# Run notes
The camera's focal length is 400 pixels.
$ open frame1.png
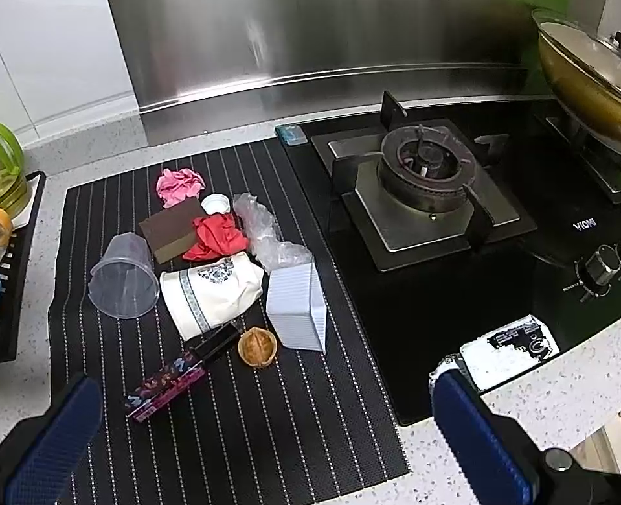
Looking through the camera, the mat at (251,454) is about two hundred ninety-one millimetres away.
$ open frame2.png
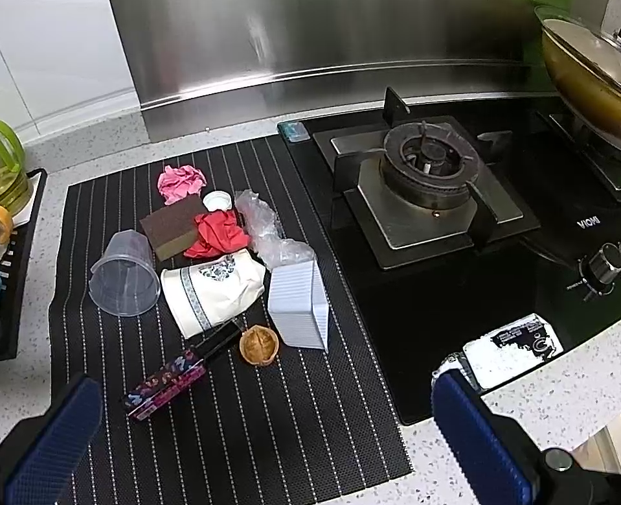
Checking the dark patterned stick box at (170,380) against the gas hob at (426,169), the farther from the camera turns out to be the gas hob.
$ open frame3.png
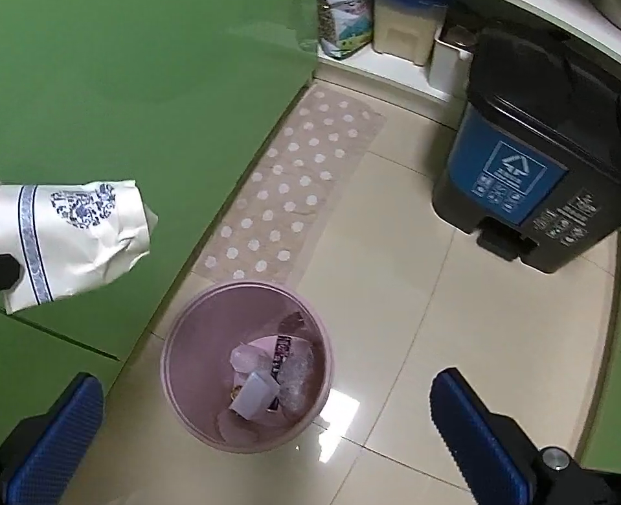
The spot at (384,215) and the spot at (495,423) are seven hundred ninety-four millimetres apart.
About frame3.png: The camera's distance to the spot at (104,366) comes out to five hundred ninety-four millimetres.
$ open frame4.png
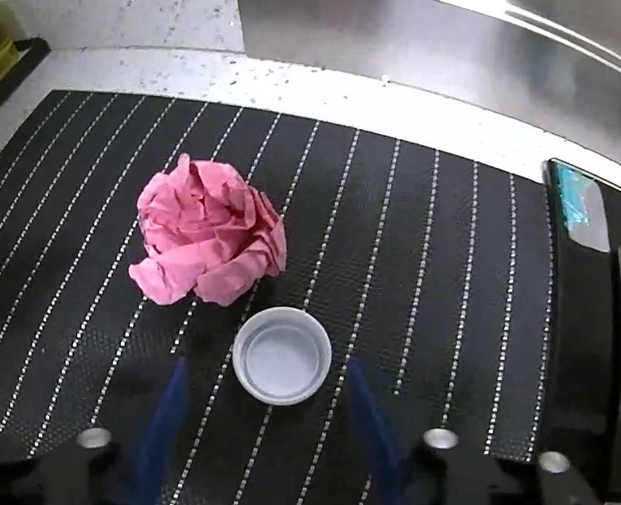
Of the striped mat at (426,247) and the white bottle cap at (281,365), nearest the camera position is the white bottle cap.
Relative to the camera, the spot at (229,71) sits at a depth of two hundred twelve millimetres.
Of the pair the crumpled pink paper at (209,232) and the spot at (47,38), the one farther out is the spot at (47,38).
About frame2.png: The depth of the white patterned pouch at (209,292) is three hundred forty-four millimetres.
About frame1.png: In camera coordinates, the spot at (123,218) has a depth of four hundred forty-three millimetres.
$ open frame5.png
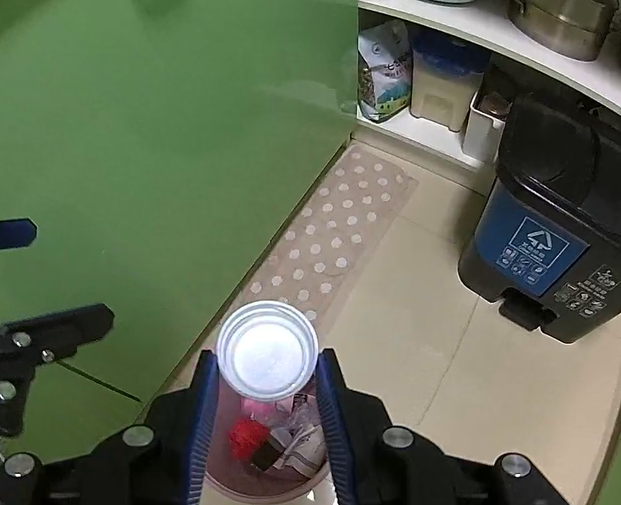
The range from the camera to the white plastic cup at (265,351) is one hundred twenty-three millimetres.
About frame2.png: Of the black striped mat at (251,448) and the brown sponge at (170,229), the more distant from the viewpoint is the brown sponge.
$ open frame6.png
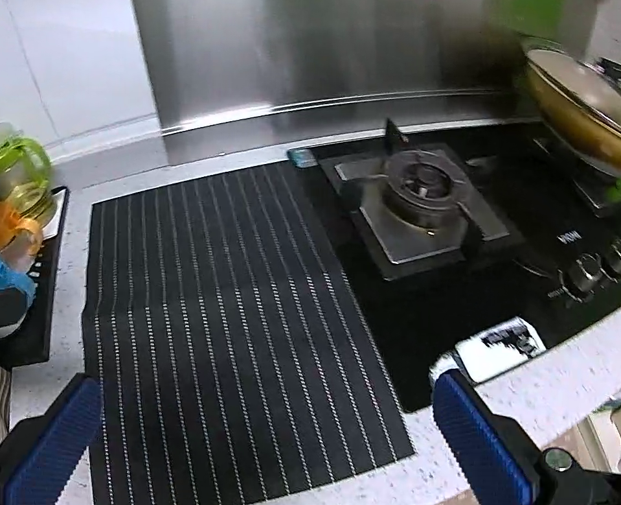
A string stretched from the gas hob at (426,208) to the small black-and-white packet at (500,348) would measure one hundred eighty-seven millimetres.
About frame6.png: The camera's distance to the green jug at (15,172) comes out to four hundred thirty-four millimetres.
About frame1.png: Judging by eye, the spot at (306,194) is four hundred sixty-four millimetres from the camera.
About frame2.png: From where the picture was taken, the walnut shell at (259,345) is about three hundred thirty-two millimetres away.
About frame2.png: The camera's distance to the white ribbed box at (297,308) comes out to two hundred ninety-one millimetres.
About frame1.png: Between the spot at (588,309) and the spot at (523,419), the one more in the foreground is the spot at (523,419).
